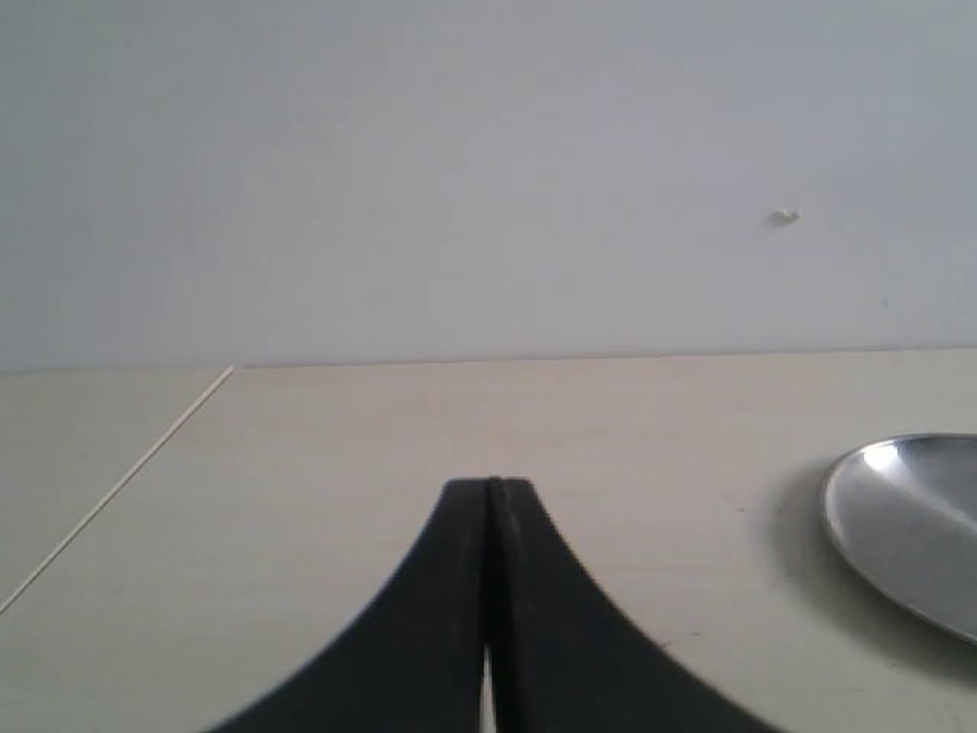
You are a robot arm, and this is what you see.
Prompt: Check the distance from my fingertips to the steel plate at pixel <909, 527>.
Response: Around 41.2 cm

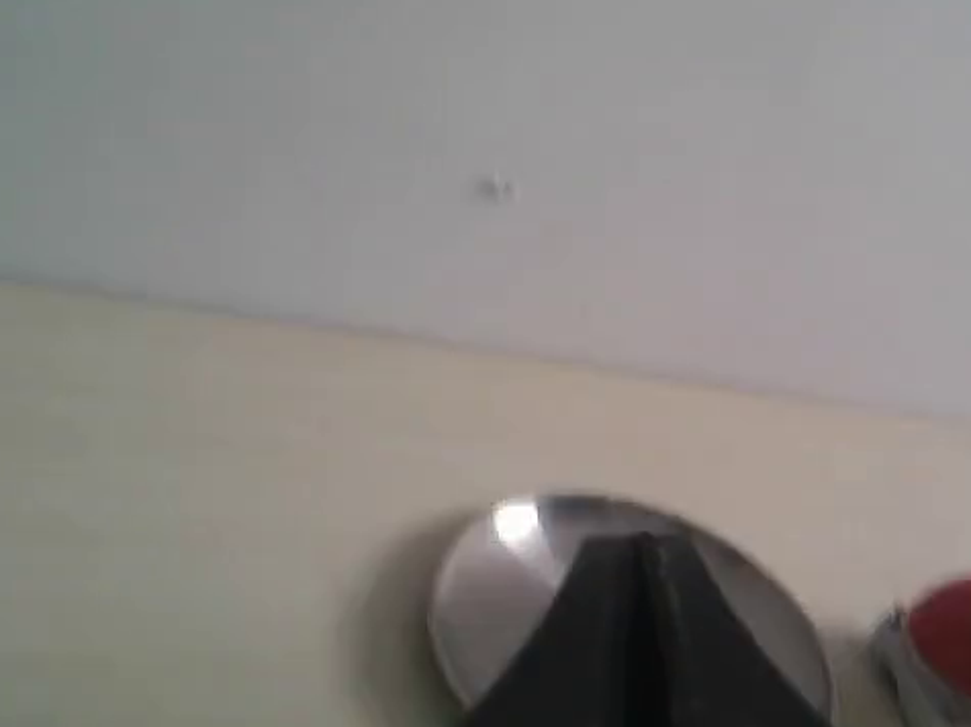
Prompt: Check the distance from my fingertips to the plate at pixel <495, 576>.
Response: Around 38.1 cm

